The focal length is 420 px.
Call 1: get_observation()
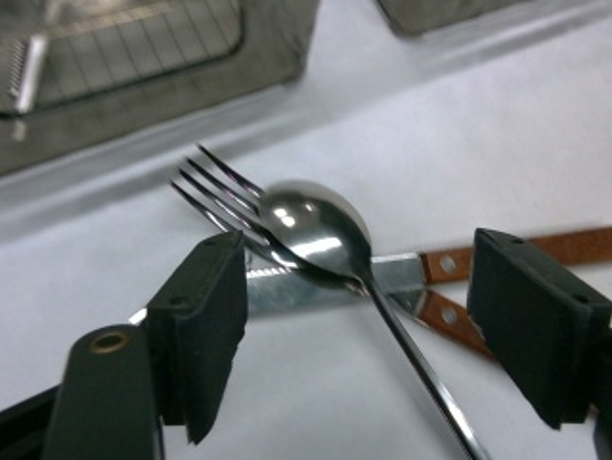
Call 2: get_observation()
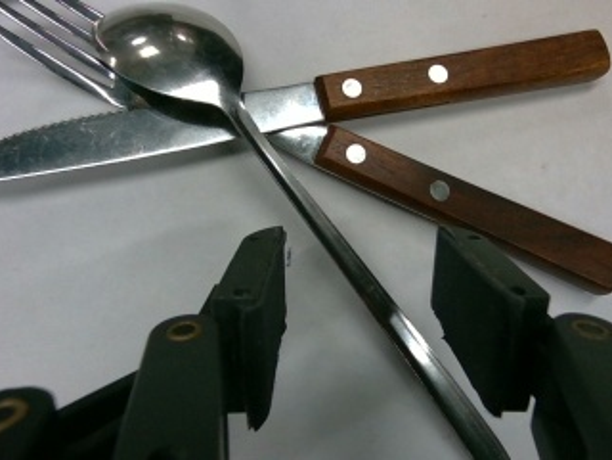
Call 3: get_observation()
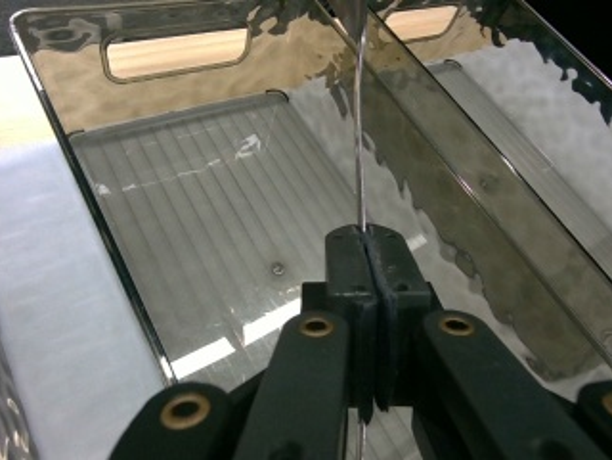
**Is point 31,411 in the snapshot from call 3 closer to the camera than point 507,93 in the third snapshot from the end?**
yes

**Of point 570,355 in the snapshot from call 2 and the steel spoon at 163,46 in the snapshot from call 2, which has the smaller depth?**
point 570,355 in the snapshot from call 2

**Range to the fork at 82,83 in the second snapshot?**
approximately 12.6 cm

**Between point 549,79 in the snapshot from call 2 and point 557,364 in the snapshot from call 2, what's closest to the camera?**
point 557,364 in the snapshot from call 2

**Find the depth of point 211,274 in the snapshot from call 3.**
approximately 22.1 cm

